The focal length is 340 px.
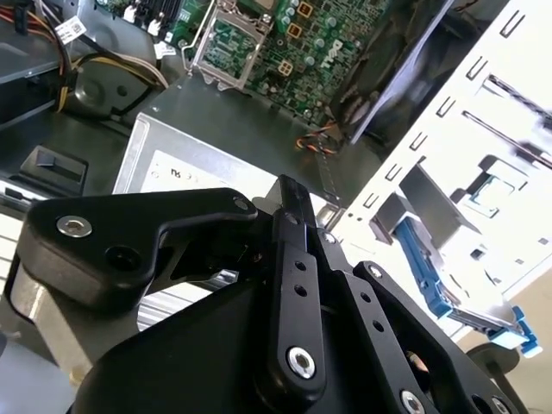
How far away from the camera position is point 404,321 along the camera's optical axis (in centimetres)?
9.9

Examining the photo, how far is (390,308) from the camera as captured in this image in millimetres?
103

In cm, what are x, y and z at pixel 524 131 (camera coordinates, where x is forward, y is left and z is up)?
(35.8, -26.5, 7.9)

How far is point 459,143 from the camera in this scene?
365 mm

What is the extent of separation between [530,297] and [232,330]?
2031mm

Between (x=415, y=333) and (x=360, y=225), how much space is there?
129 millimetres

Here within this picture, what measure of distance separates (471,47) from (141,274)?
18.5 centimetres

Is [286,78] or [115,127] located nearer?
[286,78]

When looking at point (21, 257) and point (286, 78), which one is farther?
point (286, 78)

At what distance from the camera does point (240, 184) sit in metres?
0.222

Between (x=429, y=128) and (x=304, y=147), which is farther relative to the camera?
(x=304, y=147)

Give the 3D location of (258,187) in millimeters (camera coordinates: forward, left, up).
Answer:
(224, 11, 12)

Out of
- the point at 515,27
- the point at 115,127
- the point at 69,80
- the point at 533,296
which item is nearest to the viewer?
the point at 515,27

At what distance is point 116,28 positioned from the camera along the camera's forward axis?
309 mm

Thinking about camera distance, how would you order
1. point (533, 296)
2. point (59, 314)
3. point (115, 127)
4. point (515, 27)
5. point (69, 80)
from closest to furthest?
point (59, 314)
point (515, 27)
point (69, 80)
point (115, 127)
point (533, 296)

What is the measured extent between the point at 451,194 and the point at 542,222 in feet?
0.463

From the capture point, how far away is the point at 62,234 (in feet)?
0.218

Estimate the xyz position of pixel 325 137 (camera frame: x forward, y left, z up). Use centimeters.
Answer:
(30.7, -4.5, 6.2)

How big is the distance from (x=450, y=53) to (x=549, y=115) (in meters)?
0.244

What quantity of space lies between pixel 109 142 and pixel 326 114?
22.6 cm

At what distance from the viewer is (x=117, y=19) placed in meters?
0.305

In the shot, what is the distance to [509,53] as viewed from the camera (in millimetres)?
166

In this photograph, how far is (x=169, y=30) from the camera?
0.296 meters
